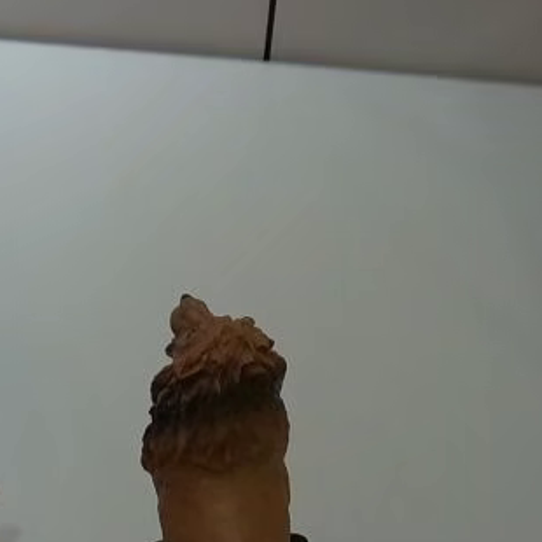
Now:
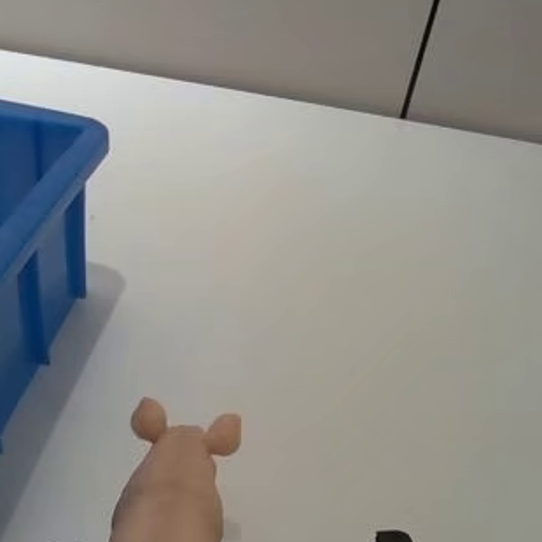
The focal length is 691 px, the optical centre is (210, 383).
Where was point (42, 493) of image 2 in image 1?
out of view
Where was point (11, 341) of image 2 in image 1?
out of view
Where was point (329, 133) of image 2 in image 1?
[180, 87]
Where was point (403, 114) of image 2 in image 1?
[265, 56]
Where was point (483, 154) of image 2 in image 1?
[345, 93]
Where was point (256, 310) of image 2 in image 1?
[74, 303]
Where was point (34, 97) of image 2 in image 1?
out of view
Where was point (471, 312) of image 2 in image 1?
[309, 277]
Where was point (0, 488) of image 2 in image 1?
out of view
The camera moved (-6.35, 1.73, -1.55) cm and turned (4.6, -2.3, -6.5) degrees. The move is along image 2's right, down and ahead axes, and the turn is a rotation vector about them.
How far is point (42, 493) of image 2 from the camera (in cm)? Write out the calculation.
Match in image 1: out of view, so can't triangulate
Depth by eye ≈ 22.4 cm
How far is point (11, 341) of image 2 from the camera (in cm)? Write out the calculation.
Match in image 1: out of view, so can't triangulate
Depth by eye ≈ 22.9 cm
